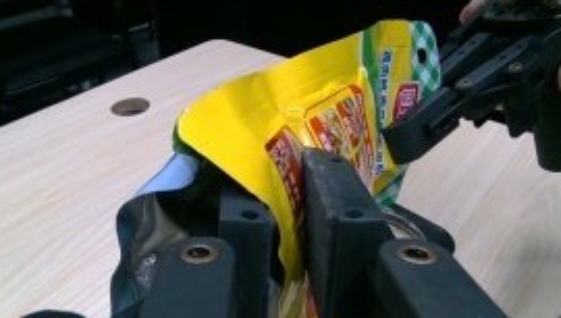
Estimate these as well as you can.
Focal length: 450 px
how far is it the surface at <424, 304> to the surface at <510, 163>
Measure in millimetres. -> I'd say 474 mm.
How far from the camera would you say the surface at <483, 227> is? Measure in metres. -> The surface at <483, 227> sits about 0.401 m away.
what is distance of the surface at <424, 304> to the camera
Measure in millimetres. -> Roughly 62 mm from the viewpoint.
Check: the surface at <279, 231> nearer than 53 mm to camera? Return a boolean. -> False
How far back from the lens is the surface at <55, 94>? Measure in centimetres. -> Estimated at 118.7 cm.
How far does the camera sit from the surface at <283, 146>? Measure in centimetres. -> 11.2 cm or so.
